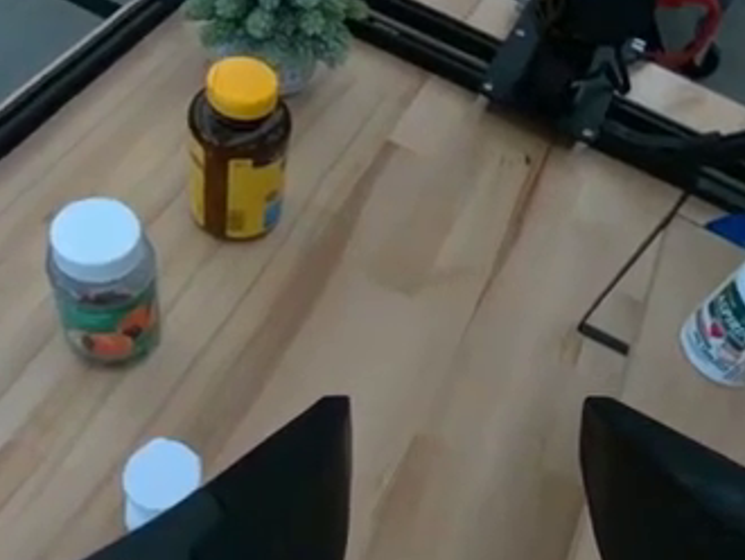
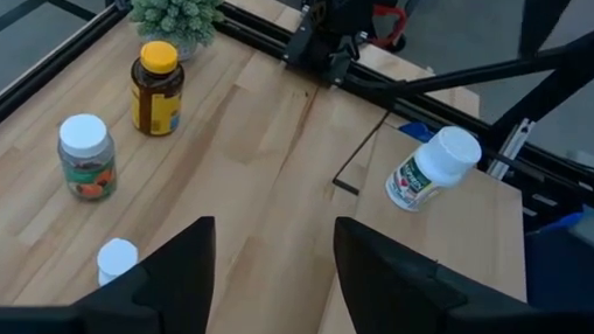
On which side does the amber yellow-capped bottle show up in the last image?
left
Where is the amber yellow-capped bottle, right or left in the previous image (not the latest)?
left
